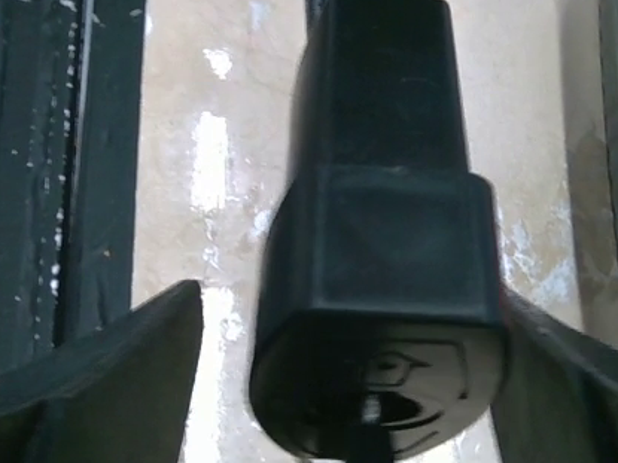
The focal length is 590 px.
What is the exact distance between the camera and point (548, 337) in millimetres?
100

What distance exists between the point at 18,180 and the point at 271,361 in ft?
1.085

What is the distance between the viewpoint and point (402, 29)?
7.1 centimetres

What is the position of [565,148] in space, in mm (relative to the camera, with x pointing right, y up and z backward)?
(150, 49, -332)

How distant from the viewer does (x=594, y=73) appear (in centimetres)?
33.9

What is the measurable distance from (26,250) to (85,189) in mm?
47

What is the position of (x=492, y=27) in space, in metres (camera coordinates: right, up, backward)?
(0.112, 0.124, -0.348)

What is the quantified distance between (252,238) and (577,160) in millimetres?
193

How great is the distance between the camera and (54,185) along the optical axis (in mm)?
342

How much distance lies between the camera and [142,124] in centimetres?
34.9

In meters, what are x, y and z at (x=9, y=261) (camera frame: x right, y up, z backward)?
(-0.166, -0.017, -0.335)

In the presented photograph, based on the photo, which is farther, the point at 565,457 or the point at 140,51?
the point at 140,51

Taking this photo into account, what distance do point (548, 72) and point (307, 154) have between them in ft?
1.070

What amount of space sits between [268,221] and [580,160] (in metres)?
0.184

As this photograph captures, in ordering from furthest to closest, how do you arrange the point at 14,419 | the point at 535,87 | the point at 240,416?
1. the point at 535,87
2. the point at 240,416
3. the point at 14,419

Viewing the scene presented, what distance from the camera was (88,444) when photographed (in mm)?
86

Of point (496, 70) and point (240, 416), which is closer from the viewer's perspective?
point (240, 416)

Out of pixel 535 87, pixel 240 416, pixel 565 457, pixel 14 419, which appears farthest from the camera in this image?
pixel 535 87

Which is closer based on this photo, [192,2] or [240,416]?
[240,416]

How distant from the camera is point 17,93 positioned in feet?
1.155

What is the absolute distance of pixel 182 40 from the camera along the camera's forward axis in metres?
0.357

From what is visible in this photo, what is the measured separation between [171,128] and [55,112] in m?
0.069

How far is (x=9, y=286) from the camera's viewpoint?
332 millimetres
